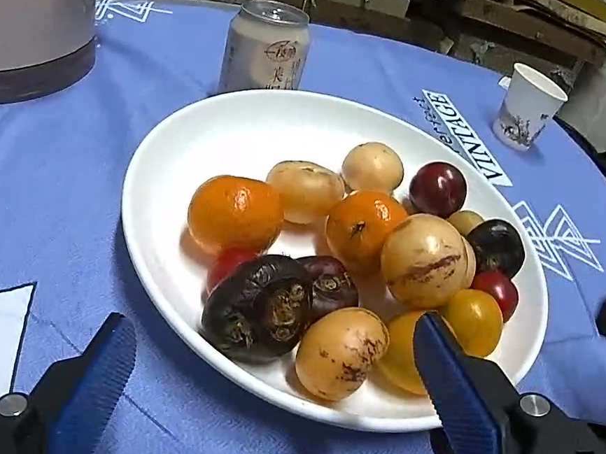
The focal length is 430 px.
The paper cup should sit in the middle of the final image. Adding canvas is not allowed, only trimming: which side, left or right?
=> left
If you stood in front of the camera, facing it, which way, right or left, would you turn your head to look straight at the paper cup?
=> left
